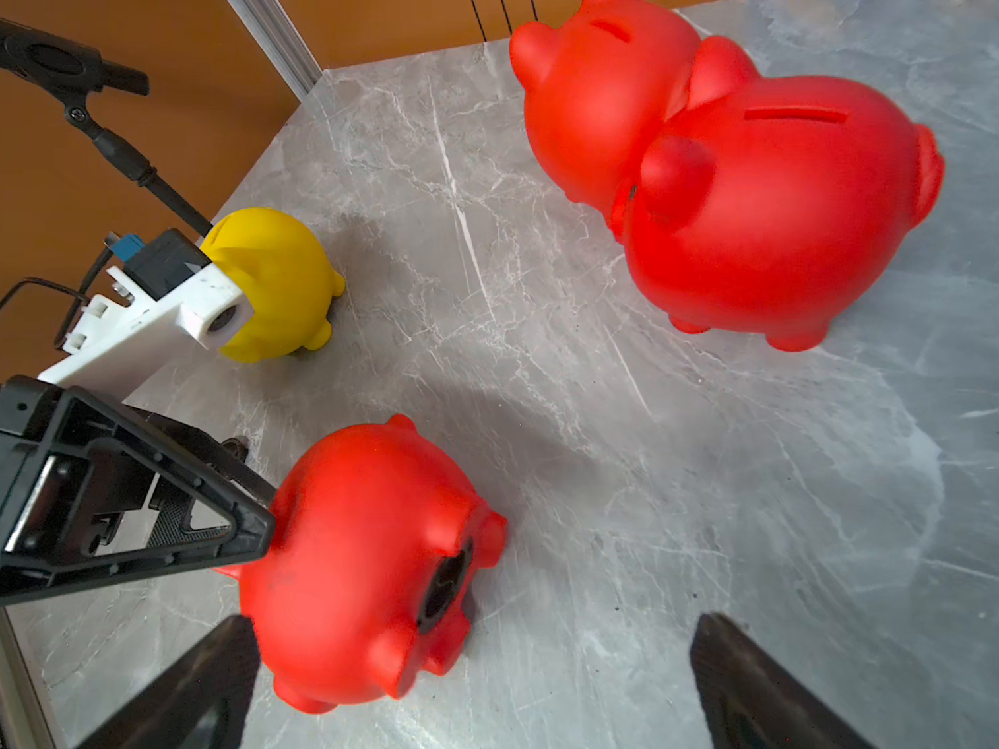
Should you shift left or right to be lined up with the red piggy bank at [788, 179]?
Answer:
Right.
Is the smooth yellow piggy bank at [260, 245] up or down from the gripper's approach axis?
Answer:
Up.
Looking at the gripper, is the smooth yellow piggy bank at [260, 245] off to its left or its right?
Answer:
Left.
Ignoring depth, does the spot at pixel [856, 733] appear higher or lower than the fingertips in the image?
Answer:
Lower.
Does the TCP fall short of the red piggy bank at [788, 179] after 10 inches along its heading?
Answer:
No.
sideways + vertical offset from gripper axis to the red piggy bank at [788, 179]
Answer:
Right: 0.115 meters; up: 0.078 meters.
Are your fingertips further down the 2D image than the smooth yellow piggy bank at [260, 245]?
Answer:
Yes.
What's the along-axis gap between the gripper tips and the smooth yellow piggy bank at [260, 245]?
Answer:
0.269 meters.
